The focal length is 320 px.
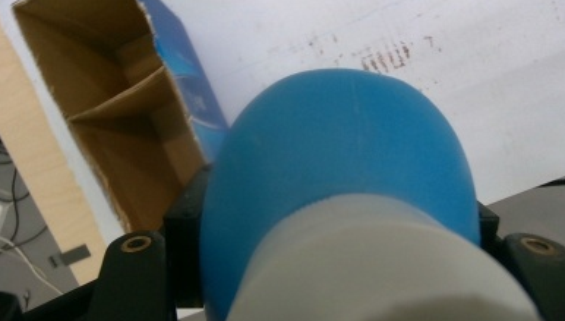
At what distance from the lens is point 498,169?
425 millimetres

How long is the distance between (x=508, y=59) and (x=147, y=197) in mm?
470

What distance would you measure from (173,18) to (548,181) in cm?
52.9

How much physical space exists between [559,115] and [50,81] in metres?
0.575

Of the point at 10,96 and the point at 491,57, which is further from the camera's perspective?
the point at 10,96

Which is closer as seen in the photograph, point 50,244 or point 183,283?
point 183,283

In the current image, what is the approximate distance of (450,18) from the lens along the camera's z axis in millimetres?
406

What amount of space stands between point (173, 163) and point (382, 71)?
30.8cm

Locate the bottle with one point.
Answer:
(340,145)

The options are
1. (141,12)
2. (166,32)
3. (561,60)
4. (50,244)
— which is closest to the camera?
(166,32)

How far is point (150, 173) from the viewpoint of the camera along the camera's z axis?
1.212 ft

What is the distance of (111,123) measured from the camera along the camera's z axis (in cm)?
33.1

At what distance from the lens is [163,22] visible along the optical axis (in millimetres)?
309

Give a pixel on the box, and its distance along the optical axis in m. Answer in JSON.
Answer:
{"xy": [104, 110], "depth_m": 0.282}

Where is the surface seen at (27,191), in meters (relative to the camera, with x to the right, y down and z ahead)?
(-0.932, 0.112, 1.154)

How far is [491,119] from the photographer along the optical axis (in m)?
0.417

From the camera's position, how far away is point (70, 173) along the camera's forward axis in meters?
0.461

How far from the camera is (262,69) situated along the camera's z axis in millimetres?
424

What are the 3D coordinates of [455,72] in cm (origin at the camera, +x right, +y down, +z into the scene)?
(22.8, -11.5, 41.5)
